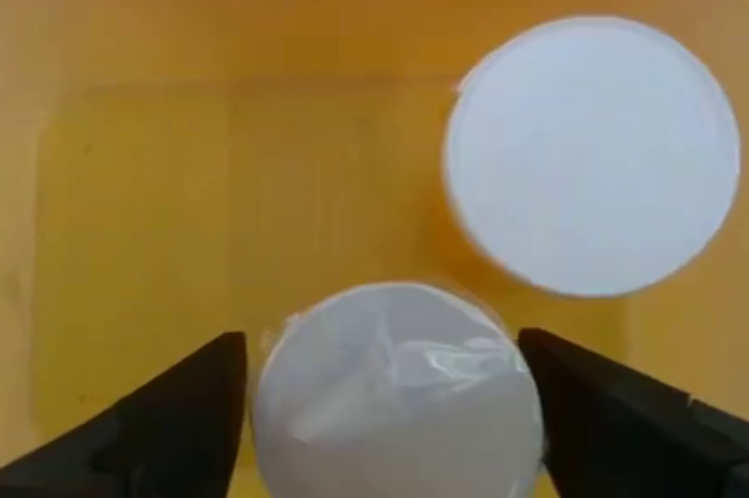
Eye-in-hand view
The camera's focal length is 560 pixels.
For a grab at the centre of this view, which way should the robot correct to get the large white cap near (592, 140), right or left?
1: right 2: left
1
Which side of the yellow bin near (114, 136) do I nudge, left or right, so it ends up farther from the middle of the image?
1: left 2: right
2
